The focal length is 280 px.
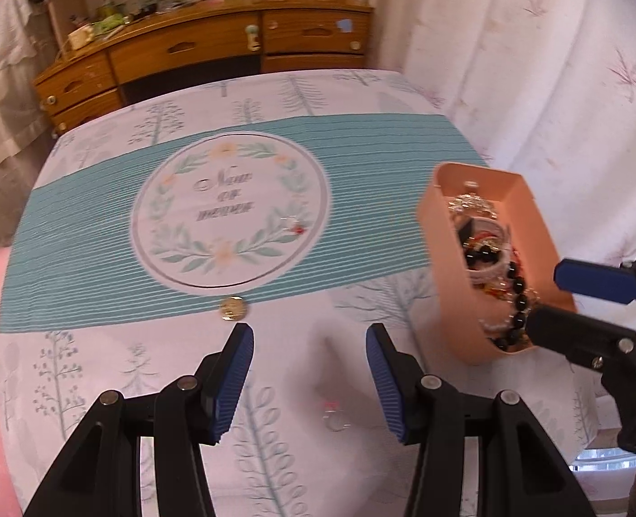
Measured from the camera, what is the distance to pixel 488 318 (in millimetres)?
204

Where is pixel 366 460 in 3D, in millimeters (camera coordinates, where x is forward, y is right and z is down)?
(153, 34, 139)

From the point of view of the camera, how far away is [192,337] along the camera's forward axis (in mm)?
187

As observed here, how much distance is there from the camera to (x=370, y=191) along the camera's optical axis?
0.267 m

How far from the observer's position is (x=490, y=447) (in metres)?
0.055

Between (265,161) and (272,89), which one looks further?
(272,89)

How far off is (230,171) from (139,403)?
24.6 cm

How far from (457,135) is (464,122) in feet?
0.567

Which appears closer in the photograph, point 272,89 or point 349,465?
point 349,465

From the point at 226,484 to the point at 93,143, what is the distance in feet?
1.525

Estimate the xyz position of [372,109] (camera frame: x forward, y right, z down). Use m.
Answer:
(0.347, 0.078, -0.209)

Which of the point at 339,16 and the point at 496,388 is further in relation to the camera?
the point at 339,16

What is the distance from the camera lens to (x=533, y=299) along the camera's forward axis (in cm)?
21.4

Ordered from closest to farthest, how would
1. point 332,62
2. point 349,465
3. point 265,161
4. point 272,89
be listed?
point 349,465 < point 265,161 < point 272,89 < point 332,62

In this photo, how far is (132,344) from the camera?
178mm

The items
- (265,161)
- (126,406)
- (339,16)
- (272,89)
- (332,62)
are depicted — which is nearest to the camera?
(126,406)

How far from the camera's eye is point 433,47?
45.8 centimetres

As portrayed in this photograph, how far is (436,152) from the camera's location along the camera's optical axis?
0.311m

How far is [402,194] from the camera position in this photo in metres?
0.268

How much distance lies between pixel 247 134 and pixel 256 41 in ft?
2.026

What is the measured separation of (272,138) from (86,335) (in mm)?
284

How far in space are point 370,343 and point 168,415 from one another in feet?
0.274

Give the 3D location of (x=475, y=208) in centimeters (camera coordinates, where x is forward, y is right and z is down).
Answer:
(25.5, 16.5, -5.1)
